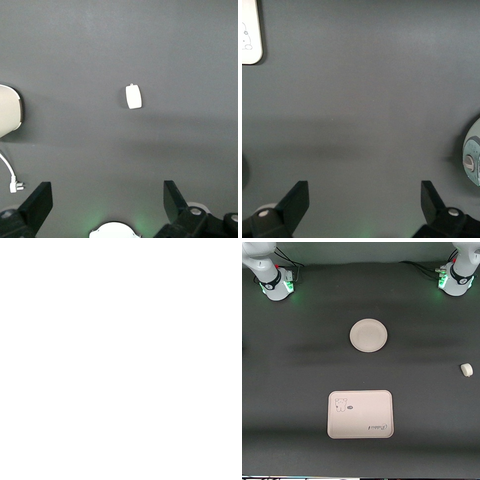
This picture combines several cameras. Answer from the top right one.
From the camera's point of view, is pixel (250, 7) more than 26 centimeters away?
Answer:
Yes.
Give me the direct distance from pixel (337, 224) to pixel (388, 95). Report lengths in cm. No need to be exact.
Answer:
45 centimeters.
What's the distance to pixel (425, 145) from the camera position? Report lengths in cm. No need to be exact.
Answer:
53 centimeters.
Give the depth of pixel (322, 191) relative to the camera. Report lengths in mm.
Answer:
599 millimeters.
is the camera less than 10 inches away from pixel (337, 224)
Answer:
No.
